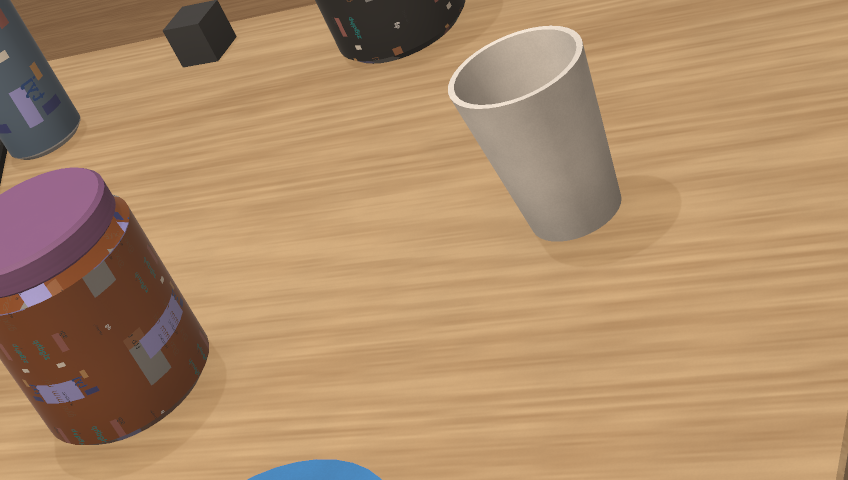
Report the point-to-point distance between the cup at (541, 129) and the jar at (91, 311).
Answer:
about 21.8 cm
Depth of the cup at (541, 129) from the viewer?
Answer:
about 72.1 cm
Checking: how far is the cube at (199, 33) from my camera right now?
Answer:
about 108.1 cm
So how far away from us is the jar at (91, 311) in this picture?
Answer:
about 73.6 cm
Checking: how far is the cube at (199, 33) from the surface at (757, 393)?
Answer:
about 56.4 cm
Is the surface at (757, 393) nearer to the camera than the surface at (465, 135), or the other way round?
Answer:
the surface at (757, 393)
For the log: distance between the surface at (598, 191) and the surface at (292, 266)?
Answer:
about 17.8 cm
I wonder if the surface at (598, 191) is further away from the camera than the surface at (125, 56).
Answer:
nope
